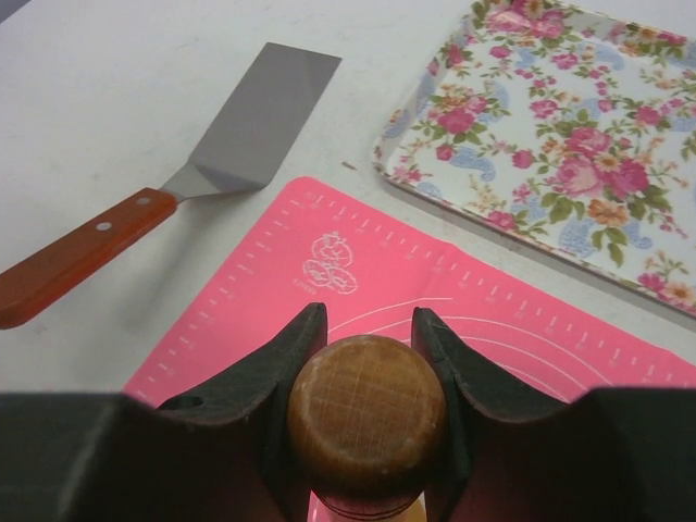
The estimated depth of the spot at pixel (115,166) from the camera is 15 inches.
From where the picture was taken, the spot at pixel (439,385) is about 3 inches away.
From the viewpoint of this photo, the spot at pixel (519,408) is 3 inches away.
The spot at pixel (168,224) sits 13 inches from the camera.
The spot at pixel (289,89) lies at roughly 15 inches from the camera.
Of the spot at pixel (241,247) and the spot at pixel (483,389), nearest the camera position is the spot at pixel (483,389).
